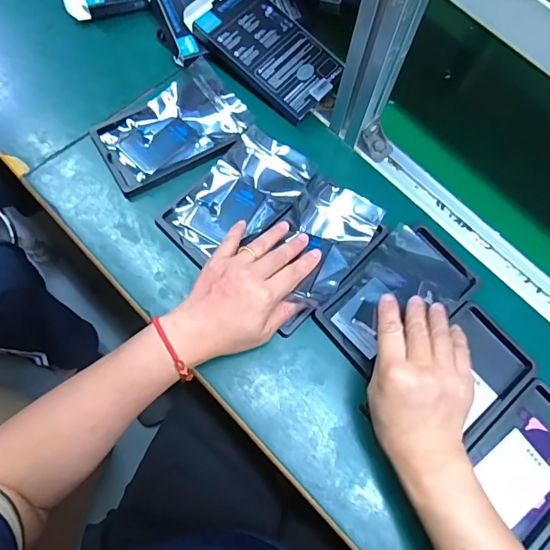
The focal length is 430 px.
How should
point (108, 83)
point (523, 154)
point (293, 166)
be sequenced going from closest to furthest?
point (293, 166)
point (108, 83)
point (523, 154)

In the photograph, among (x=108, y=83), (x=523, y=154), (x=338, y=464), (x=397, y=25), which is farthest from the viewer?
(x=523, y=154)

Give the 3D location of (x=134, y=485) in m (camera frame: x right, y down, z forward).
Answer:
(-0.180, 0.269, 0.548)

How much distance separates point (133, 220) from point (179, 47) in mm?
220

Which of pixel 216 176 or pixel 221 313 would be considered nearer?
pixel 221 313

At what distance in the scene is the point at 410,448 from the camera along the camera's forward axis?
0.334 meters

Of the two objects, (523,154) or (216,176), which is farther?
(523,154)

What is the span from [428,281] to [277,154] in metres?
0.209

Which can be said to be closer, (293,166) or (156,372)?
(156,372)

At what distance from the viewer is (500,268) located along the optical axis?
1.568ft

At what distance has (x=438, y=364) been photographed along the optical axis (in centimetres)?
34.7

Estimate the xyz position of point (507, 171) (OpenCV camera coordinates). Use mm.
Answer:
(382, -169, 704)

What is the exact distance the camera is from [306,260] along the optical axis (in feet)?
1.389

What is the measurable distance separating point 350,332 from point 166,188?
0.251m

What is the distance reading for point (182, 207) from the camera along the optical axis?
0.460 meters

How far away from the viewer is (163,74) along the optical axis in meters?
0.518

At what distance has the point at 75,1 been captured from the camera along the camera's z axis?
20.65 inches

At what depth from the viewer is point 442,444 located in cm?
33.7

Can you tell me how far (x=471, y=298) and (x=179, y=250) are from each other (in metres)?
0.306

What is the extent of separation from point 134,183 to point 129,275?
0.103 metres

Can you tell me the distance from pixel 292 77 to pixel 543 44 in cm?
25.7

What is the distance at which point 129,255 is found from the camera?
447mm

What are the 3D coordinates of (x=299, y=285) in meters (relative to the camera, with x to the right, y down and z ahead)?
(0.024, 0.010, 0.415)
